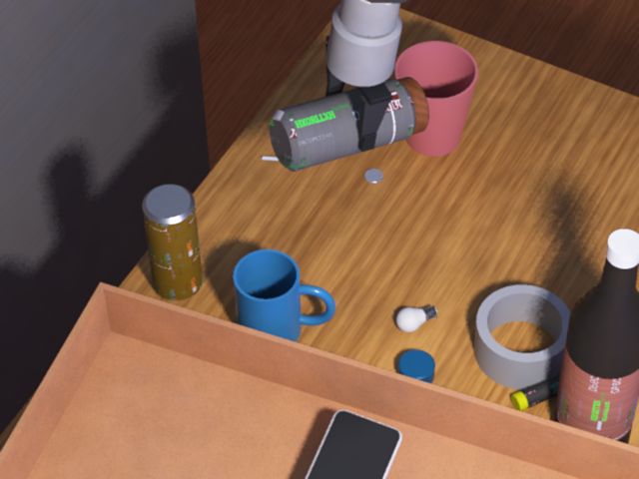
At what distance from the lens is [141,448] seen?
1819 mm

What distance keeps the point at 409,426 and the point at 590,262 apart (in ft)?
0.95

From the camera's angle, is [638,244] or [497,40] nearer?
[638,244]

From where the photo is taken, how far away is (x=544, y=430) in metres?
1.75

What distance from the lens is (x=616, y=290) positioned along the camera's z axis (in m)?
1.62

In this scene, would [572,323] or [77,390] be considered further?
[77,390]

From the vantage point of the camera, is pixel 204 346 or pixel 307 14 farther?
pixel 307 14

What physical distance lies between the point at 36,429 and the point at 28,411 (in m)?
0.03

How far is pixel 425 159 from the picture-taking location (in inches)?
81.15

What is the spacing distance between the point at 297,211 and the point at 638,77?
58.91 inches

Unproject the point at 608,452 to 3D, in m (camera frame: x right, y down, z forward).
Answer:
(0.273, 0.201, 1.739)

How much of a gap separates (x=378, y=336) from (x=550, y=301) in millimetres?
181

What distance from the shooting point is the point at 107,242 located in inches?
97.24

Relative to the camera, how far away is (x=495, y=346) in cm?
183.6

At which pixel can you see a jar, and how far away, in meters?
(339, 125), 1.789 meters

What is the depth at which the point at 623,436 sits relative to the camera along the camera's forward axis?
5.828 feet

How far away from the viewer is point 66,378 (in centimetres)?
182.6

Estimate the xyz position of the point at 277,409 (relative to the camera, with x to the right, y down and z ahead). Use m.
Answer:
(-0.043, 0.171, 1.846)
